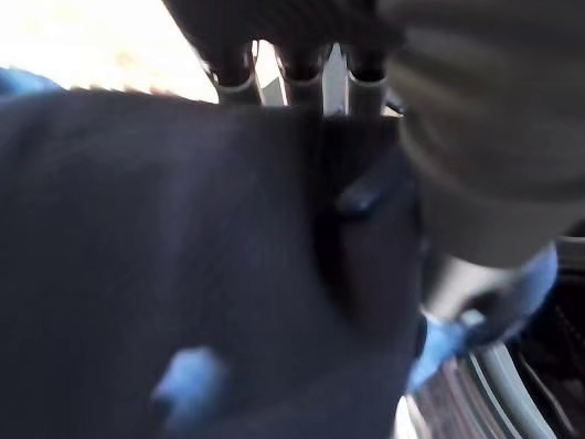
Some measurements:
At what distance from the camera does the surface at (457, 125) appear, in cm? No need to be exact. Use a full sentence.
From the viewpoint of this photo, the surface at (457, 125) is 6 cm away.
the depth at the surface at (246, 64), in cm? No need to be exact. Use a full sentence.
The distance from the camera to the surface at (246, 64) is 11 cm.
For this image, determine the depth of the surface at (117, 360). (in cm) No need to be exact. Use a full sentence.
Looking through the camera, the surface at (117, 360) is about 9 cm away.
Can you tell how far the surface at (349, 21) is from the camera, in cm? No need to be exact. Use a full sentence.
The camera sees the surface at (349, 21) at a depth of 7 cm.
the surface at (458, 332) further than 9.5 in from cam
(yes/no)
no
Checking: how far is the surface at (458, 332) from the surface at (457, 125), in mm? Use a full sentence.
The segment joining the surface at (458, 332) and the surface at (457, 125) has a length of 70 mm.
